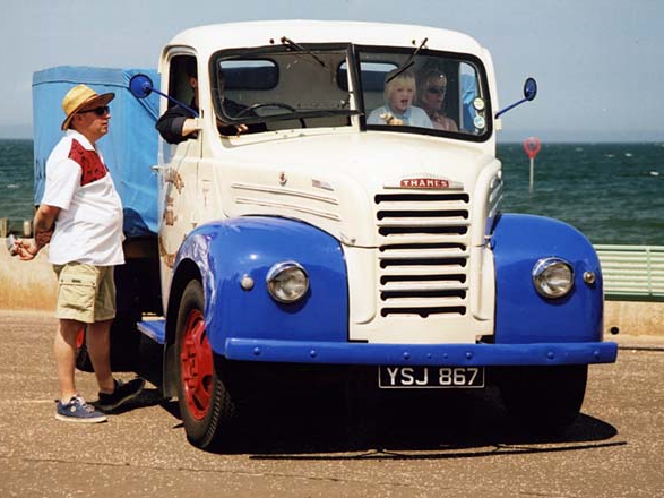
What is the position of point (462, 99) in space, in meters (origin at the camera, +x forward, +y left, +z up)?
(10.24, -0.81, 0.94)

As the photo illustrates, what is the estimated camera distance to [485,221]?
29.1 ft

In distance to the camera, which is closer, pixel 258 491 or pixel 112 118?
pixel 258 491

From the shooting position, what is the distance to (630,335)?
15.6 m

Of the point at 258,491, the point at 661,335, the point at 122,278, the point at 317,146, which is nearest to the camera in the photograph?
the point at 258,491

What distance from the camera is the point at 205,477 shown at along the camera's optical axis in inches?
320

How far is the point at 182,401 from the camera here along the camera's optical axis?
362 inches

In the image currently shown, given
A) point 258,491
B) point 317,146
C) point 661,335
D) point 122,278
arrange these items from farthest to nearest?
point 661,335
point 122,278
point 317,146
point 258,491

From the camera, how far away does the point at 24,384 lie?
11.1 metres

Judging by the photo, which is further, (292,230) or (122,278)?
(122,278)

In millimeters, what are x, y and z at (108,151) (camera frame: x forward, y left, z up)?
(11944, 1634, 714)

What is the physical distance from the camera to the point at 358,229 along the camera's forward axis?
337 inches

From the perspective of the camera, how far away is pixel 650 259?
17.5 m

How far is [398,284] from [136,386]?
2.31m

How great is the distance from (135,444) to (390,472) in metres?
1.54

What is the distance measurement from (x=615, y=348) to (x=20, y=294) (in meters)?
9.65

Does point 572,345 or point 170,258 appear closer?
point 572,345

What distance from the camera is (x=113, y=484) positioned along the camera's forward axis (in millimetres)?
7909

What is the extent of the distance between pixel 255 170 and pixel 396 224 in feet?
3.60

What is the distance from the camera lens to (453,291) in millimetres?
8719

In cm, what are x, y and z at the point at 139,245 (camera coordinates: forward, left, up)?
(1153, 135, 3)

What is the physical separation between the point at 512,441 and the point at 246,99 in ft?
8.54

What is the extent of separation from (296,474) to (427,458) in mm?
851
